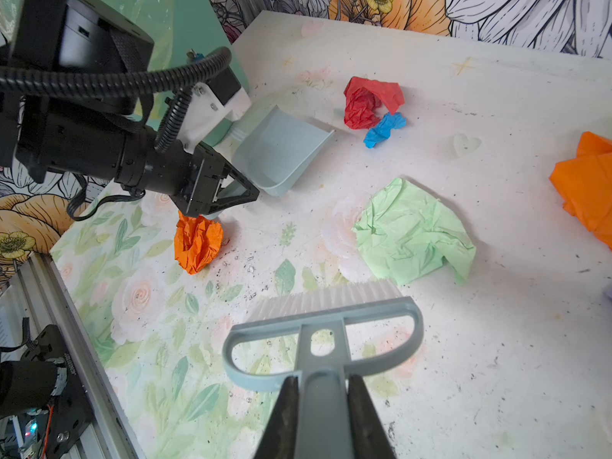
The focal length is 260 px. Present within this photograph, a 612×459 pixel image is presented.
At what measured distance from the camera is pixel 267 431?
62 millimetres

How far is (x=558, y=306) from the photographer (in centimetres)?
22.3

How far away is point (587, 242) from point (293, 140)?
35.6 cm

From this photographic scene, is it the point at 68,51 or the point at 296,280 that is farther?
the point at 296,280

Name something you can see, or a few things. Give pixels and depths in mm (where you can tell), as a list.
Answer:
- pale green scrap (413, 230): 286 mm
- grey hand brush (323, 314)

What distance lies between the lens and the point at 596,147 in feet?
0.805

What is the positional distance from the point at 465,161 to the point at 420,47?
226mm

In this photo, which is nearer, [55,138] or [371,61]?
[55,138]

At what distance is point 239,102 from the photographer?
0.970 ft

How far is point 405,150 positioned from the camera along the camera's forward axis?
0.355m

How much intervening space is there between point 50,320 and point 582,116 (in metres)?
0.839

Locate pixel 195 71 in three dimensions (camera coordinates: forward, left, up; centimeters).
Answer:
(18.5, 7.3, 9.9)

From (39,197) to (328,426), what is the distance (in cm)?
73.5

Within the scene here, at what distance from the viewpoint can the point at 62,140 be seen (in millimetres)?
215

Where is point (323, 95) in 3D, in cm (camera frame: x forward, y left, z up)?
(46.3, -3.3, 21.9)

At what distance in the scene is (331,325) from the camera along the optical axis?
0.380 ft

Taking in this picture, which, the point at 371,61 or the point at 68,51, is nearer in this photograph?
the point at 68,51

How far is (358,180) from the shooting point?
14.31 inches
